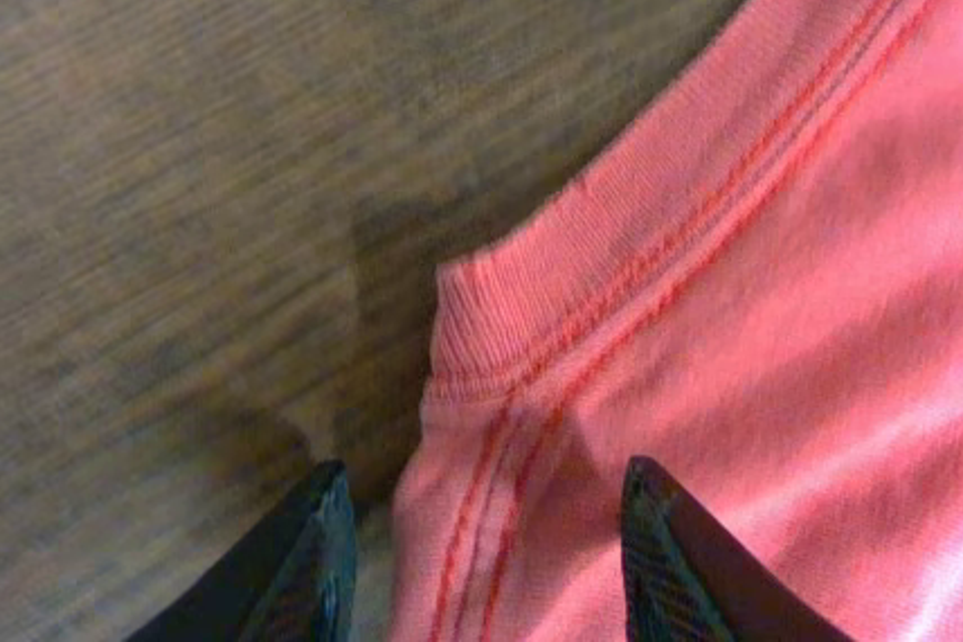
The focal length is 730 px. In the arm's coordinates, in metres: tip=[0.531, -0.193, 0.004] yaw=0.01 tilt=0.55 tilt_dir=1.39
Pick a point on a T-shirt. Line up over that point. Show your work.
T-shirt: at (847, 300)
Spot straight below the gripper: (480, 489)
Error right in the image ≈ 0.055 m
Error up in the image ≈ 0.026 m
Image right, in the arm's axes = (cos(yaw), sin(yaw)) = (cos(0.01), sin(0.01)) = (1.000, 0.010)
Image up, in the arm's axes = (-sin(yaw), cos(yaw)) = (-0.010, 1.000)
Move = error right * image right + error up * image up = 0.055 * (1.000, 0.010) + 0.026 * (-0.010, 1.000) = (0.055, 0.027) m
New position = tip + move = (0.531, -0.193) + (0.055, 0.027) = (0.586, -0.166) m
Distance to move = sqrt(0.055^2 + 0.027^2) = 0.061 m
Lined up before moving (within 0.02 m)? 0.061 >= 0.02, so no
